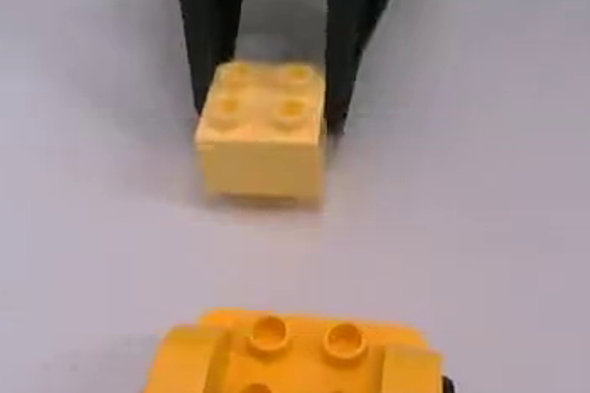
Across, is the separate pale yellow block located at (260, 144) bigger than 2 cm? yes
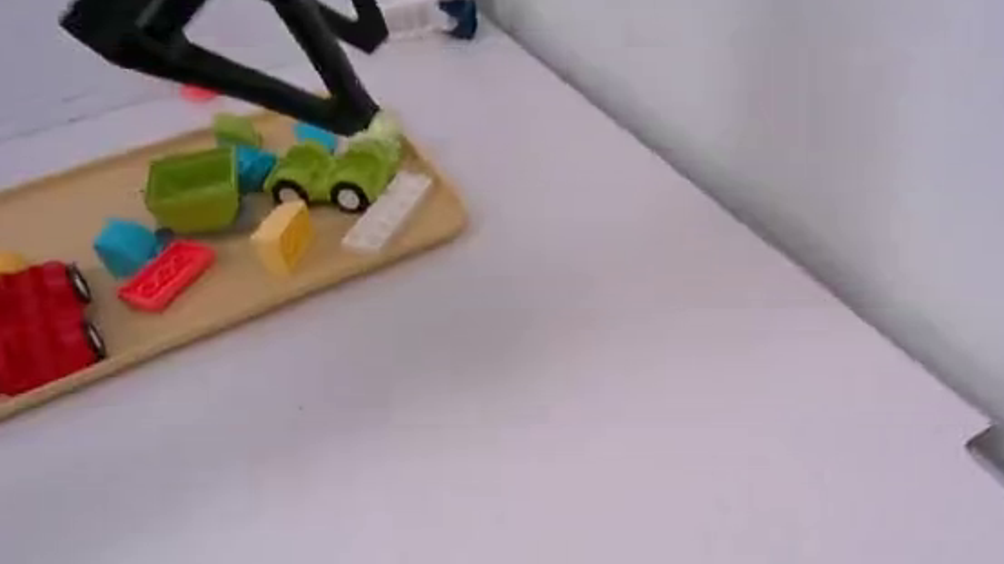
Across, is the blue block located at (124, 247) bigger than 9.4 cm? no
